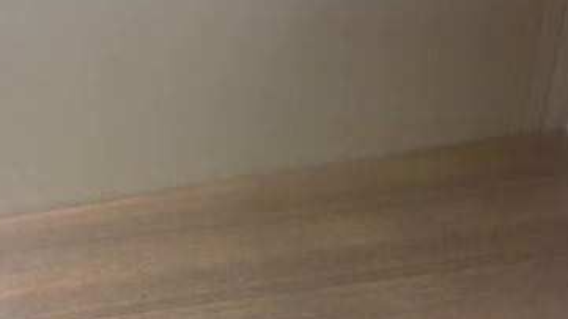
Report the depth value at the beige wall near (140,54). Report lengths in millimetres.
556 mm
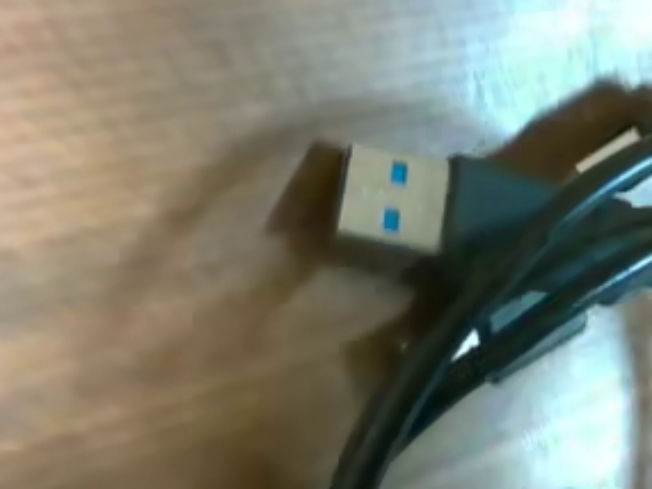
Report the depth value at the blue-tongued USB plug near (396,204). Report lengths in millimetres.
89 mm
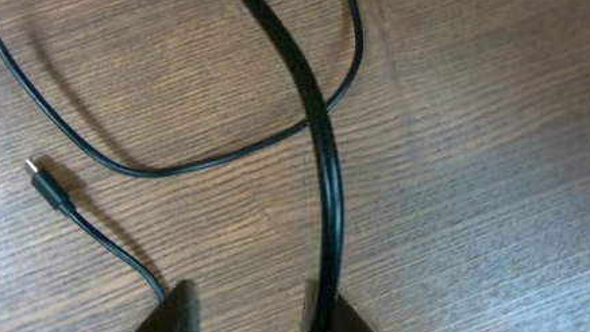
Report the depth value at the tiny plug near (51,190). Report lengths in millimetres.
170 mm
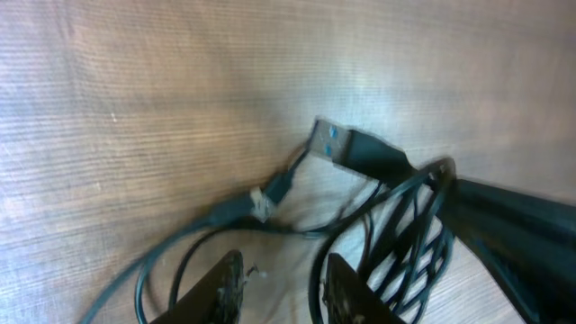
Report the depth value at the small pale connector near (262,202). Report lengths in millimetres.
177 mm
